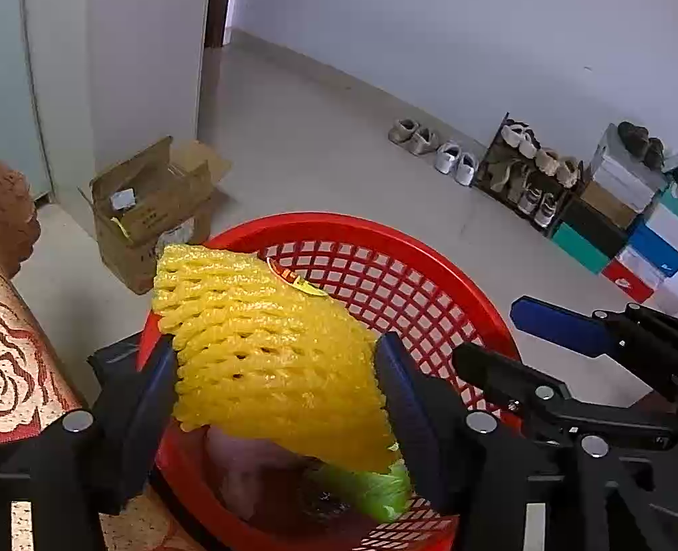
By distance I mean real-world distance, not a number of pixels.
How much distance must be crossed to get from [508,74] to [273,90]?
3.429ft

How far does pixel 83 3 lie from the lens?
1.575 ft

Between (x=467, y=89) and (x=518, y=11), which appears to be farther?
(x=467, y=89)

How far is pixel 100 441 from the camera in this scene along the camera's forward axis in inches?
2.70

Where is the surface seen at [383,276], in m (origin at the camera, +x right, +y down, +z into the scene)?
(0.030, 0.001, 0.274)

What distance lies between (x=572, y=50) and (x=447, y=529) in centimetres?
171.7

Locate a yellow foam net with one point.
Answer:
[270,366]

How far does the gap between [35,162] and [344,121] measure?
1.238 m

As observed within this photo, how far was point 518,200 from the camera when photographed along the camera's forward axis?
1.553 metres

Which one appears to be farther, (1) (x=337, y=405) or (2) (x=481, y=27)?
(2) (x=481, y=27)

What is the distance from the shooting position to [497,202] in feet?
5.293

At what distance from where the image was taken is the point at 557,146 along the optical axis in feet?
5.045

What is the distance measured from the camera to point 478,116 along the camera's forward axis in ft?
5.430

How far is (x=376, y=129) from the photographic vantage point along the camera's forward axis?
5.604ft

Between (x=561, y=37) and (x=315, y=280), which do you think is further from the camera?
(x=561, y=37)

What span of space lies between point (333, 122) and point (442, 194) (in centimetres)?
55.3

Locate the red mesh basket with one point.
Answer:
(344, 225)

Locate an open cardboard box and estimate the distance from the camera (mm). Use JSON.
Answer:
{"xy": [150, 212], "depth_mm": 808}

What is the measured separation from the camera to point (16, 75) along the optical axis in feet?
2.082

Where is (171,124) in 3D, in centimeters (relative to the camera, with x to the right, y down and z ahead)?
(-39.8, -36.3, 88.9)
